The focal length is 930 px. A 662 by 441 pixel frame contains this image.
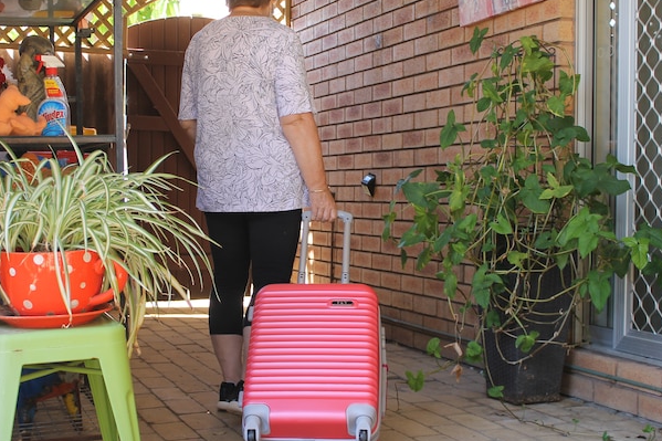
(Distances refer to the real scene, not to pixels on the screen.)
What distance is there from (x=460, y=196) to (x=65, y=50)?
3.55m

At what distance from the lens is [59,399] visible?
10.3ft

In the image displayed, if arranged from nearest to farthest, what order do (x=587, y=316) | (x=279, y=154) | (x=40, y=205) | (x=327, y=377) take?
(x=40, y=205)
(x=327, y=377)
(x=279, y=154)
(x=587, y=316)

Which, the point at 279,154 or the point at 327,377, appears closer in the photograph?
the point at 327,377

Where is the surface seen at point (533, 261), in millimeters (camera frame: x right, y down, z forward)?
(728, 147, 3371)

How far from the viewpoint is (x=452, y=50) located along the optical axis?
436 centimetres

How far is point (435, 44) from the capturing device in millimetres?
4498

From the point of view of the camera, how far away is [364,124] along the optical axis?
528 cm

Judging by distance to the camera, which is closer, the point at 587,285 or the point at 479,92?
the point at 587,285

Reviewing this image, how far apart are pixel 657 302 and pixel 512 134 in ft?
2.64

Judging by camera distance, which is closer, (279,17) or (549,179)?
(549,179)

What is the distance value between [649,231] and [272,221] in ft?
4.08

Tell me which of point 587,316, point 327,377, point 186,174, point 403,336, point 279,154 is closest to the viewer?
point 327,377

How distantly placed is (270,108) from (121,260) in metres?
0.95

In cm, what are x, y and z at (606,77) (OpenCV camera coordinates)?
(106, -55, 362)

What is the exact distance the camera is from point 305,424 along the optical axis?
2.58 meters

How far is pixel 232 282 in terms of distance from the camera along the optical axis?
10.7ft

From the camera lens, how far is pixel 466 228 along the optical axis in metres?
3.28

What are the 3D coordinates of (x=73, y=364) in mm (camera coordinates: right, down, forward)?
(-751, 419, 2679)

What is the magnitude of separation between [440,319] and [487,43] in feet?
4.39

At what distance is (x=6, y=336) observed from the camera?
7.01 feet

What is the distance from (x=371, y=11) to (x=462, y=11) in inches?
41.5

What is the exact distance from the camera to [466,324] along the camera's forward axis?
4.30 metres
